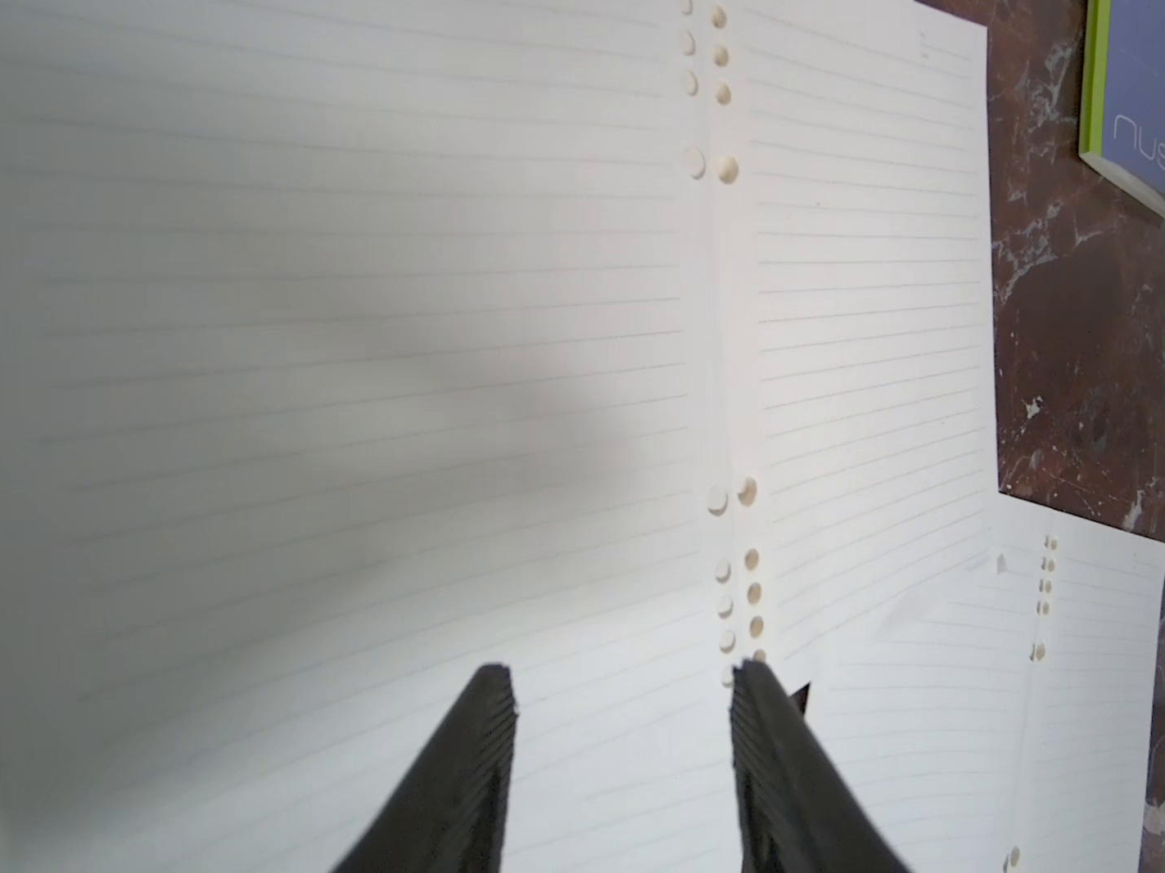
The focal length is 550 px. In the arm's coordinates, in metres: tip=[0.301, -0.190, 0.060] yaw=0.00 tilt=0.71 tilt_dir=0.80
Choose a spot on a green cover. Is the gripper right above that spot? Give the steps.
Green cover: at (1099, 36)
Where the gripper would land: (529, 605)
Error right in the picture ≈ 0.301 m
Error up in the picture ≈ 0.216 m
Picture right, in the arm's axes = (cos(yaw), sin(yaw)) = (cos(0.00), sin(0.00)) = (1.000, 0.000)
Picture up, in the arm's axes = (-sin(yaw), cos(yaw)) = (0.000, 1.000)
Move = error right × picture right + error up × picture up = 0.301 × (1.000, 0.000) + 0.216 × (0.000, 1.000) = (0.301, 0.216) m
Goal = tip + move = (0.301, -0.190) + (0.301, 0.216) = (0.602, 0.026) m
Length of the move = √(0.301² + 0.216²) = 0.370 m
Lined up (within 0.02 m)? 0.370 ≥ 0.02, so no
